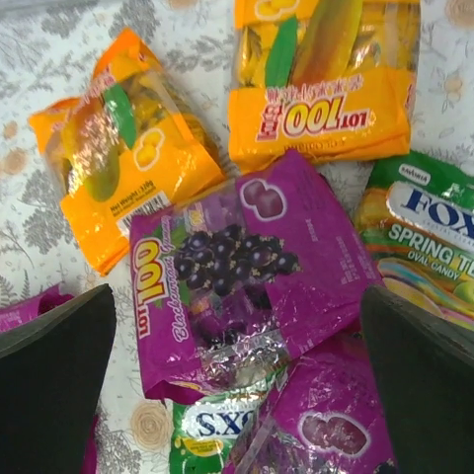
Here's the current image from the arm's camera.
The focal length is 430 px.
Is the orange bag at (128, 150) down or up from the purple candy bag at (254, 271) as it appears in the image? up
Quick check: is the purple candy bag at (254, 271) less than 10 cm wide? no
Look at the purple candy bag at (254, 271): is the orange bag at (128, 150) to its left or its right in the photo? left
